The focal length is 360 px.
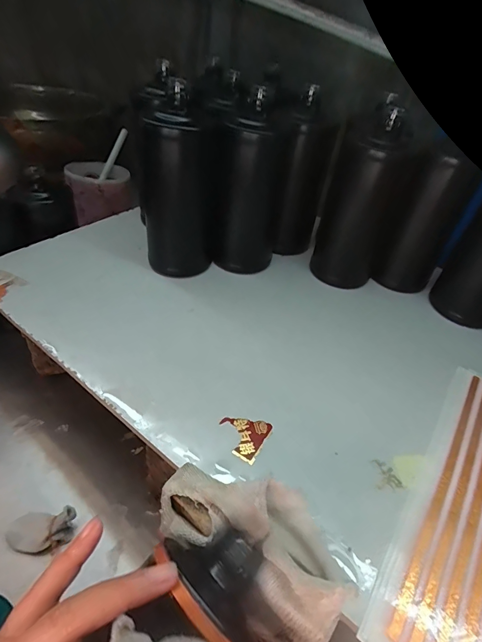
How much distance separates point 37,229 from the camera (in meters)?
0.51

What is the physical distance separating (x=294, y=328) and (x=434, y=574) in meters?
0.30

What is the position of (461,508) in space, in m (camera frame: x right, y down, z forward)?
(0.163, 0.139, 0.268)

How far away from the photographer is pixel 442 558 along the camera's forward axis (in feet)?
0.80

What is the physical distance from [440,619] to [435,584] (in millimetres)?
18

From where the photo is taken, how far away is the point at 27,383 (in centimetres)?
44.7

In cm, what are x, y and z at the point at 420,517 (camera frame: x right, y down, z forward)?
(12.9, 14.2, 26.1)

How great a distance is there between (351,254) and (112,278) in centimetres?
29.3

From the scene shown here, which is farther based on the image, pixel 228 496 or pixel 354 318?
pixel 354 318

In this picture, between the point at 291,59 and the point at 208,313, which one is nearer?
the point at 208,313

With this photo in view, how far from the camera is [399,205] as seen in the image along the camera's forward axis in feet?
1.34

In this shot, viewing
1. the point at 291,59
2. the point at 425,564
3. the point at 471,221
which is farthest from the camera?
the point at 291,59

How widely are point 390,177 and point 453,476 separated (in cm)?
29.4

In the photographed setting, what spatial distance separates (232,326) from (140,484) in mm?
213

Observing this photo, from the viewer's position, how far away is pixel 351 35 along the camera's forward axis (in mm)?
498

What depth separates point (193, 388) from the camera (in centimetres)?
48.9

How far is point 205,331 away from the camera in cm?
47.4

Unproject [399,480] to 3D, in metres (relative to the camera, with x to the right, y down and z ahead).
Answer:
(0.124, 0.124, 0.281)

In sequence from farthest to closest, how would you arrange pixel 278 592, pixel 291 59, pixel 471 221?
pixel 291 59, pixel 471 221, pixel 278 592

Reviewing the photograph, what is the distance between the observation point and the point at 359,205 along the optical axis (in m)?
0.41

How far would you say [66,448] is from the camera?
39.3 centimetres

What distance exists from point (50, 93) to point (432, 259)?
2.668ft

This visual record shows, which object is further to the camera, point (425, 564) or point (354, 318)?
point (354, 318)
